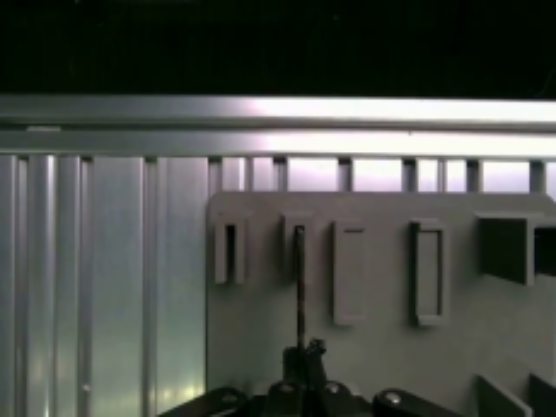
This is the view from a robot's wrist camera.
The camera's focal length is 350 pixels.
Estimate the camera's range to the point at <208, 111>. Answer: 20.6 cm.
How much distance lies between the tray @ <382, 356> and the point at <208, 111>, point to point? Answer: 17.9 cm.
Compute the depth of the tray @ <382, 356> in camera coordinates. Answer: 20.4 cm.
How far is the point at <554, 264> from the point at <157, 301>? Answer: 22.8 cm.
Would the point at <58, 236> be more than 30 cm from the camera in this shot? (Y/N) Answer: N.
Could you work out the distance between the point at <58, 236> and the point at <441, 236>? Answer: 22.6 cm.
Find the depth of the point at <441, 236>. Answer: 19.2 cm.
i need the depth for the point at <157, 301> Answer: 20.8 cm.
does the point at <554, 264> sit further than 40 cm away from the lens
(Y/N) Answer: N.
